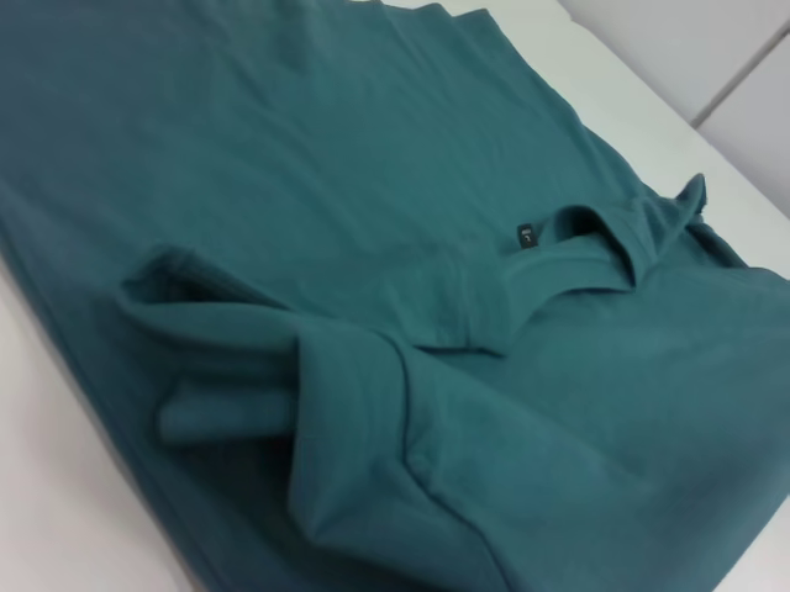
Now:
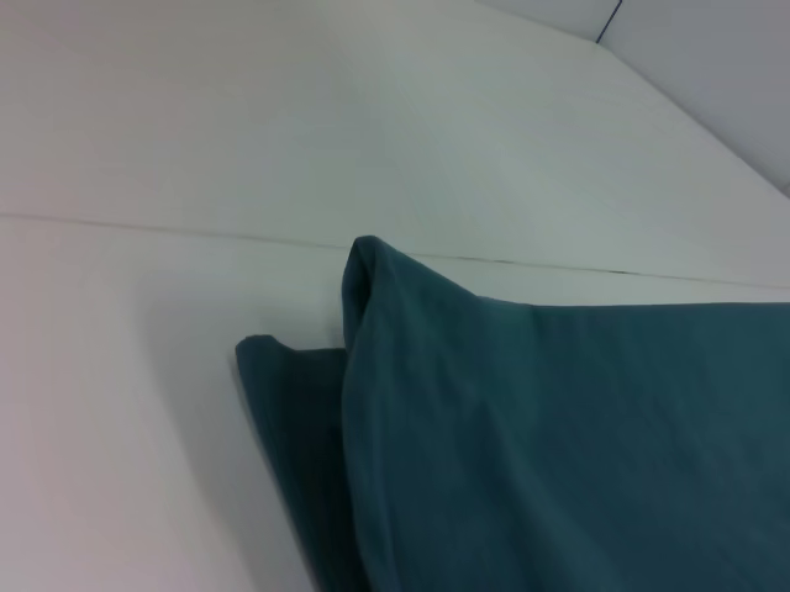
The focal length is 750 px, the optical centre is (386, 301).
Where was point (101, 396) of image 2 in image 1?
out of view
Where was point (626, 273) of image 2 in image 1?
out of view
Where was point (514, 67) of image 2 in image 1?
out of view
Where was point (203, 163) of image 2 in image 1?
out of view
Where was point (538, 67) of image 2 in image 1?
out of view
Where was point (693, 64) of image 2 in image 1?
out of view
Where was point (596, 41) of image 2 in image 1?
out of view
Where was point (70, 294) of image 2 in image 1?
out of view
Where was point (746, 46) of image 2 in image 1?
out of view
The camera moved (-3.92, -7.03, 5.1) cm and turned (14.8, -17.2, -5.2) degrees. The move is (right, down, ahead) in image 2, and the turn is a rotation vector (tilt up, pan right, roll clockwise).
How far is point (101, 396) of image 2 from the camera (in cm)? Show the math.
Same point in image 1: out of view, so can't triangulate
Estimated depth ~ 27.4 cm
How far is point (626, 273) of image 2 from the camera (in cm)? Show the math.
Same point in image 1: out of view, so can't triangulate
Estimated depth ~ 54.5 cm
